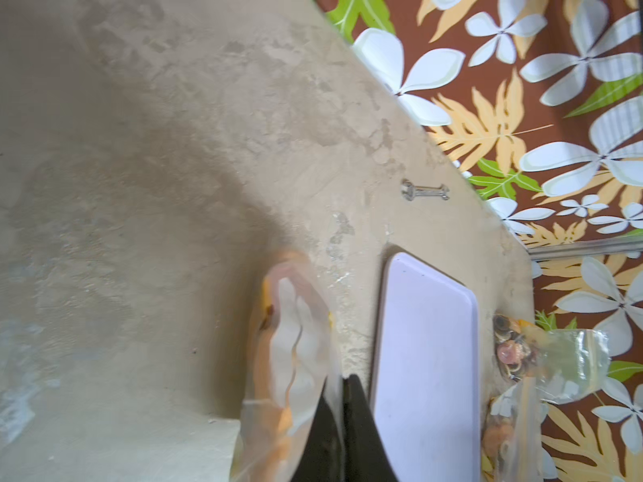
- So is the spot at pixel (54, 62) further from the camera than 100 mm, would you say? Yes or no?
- yes
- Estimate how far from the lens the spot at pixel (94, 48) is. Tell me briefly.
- Roughly 206 mm from the viewpoint.
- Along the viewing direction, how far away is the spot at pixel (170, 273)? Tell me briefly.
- Maybe 215 mm.
